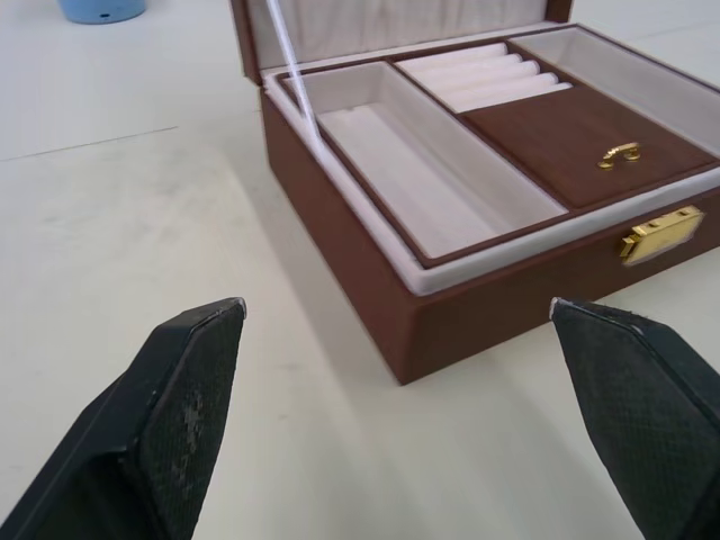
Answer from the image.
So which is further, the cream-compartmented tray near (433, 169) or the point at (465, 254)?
cream-compartmented tray near (433, 169)
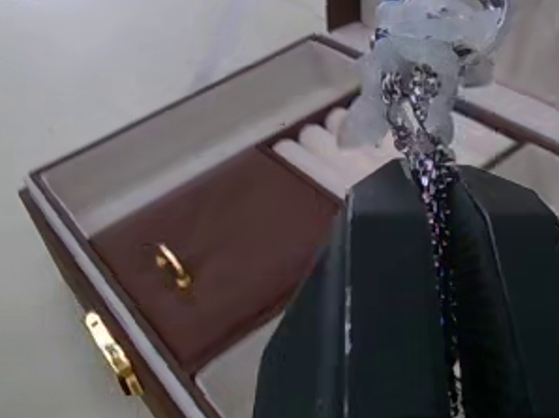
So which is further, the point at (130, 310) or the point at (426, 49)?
point at (130, 310)
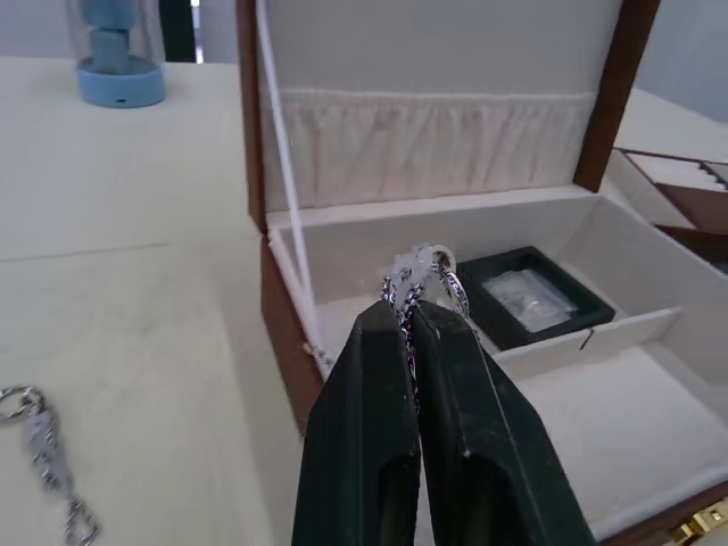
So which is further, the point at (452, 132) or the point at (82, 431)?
point at (452, 132)
